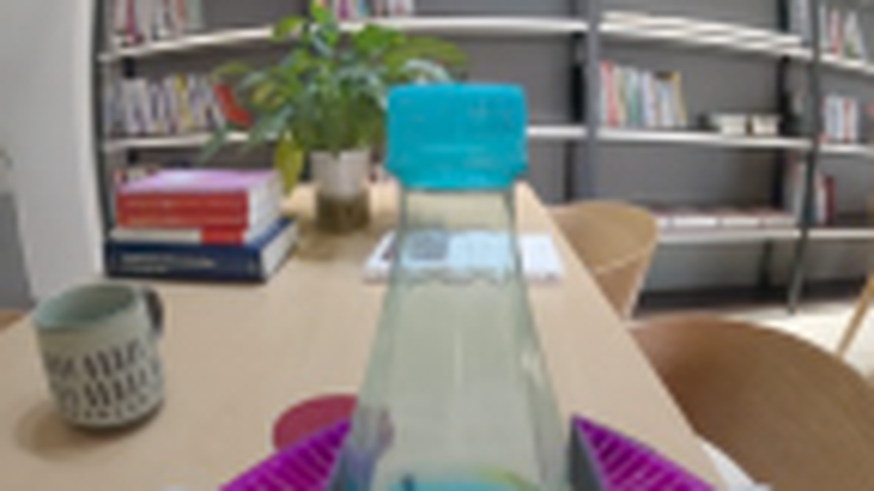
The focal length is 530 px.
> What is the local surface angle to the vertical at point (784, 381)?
16 degrees.
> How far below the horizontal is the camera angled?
17 degrees.
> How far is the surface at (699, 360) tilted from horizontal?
76 degrees.
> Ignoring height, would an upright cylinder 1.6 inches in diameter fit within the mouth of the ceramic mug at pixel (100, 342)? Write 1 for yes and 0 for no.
1
